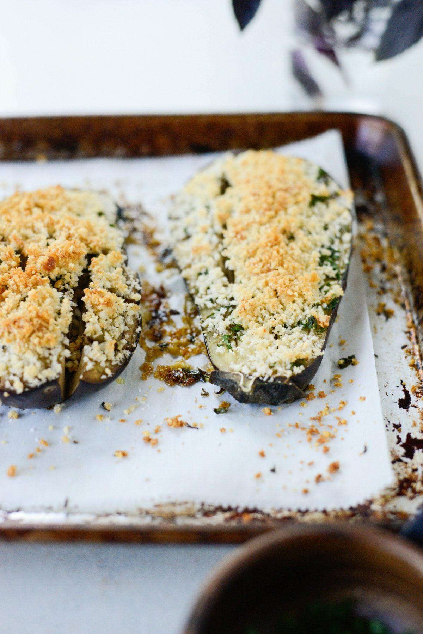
> Could you tell me the width of the baked eggplant half at x=264, y=268?
Options: 3 cm | 5 cm | 9 cm
9 cm
> Which is closer to the camera if you compare the baked eggplant half at x=264, y=268 and the purple basil leaf at x=304, y=75?
Options: the purple basil leaf | the baked eggplant half
the baked eggplant half
